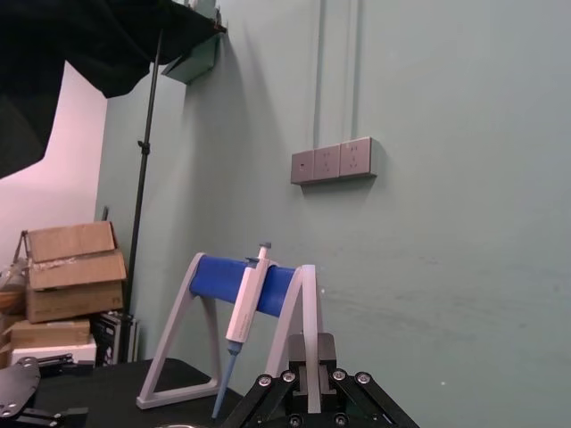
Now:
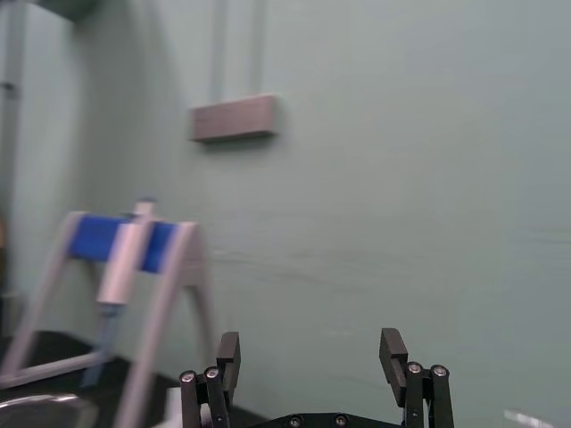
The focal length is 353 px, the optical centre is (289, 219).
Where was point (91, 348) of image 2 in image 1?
[209, 378]
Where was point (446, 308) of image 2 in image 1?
out of view
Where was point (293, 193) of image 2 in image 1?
[396, 233]
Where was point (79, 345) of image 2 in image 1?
[199, 374]
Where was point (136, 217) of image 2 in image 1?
[257, 261]
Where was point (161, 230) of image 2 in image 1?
[279, 273]
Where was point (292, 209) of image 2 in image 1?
[395, 249]
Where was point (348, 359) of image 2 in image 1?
[464, 415]
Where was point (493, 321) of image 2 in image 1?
out of view
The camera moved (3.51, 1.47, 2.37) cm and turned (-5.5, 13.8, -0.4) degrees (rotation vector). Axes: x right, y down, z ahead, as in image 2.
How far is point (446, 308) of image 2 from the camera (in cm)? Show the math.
Same point in image 1: out of view, so can't triangulate
Depth ≈ 62.6 cm
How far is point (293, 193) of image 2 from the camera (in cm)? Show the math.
Same point in image 1: (396, 233)
Lens distortion: small
Corrected for the turn = (396, 233) rotated by (5.5, -13.8, 0.4) degrees = (308, 199)
Parallax in x = 308 - 293 = 15 px
Pixels from centre = 308 - 289 = 19 px
Depth = (focal length * move right - pixels from centre * move ahead) / parallax = (353 * 3.51 - 19 * 2.37) / 15 = (1239.03 - 45.03) / 15 = 1194 / 15 = 79.6 cm
